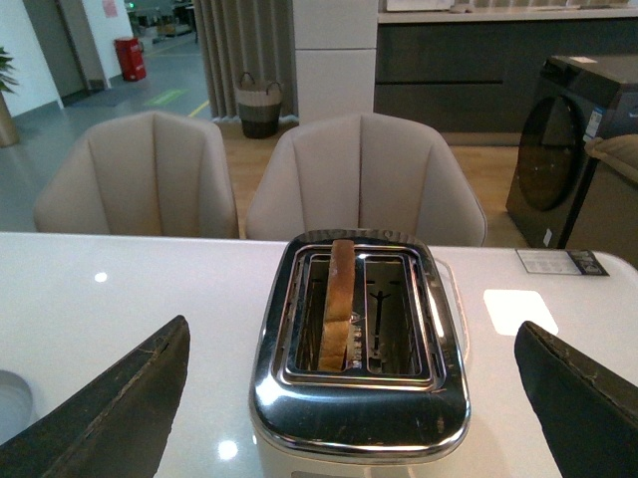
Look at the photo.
If we only count the gripper's forward direction, how far is the shiny two-slot metal toaster located at (384, 415) from the fingertips? -> 8.6 centimeters
I need to know whether the bread located at (337, 309) is less than 32 centimeters from the hand's fingertips. True or false? -> true
Is the target, the shiny two-slot metal toaster located at (384, 415), left or right of where the fingers are? -> right
For the gripper to line up with the shiny two-slot metal toaster located at (384, 415), what vertical move in the end effector's frame is needed? -> down by 15.0 centimeters
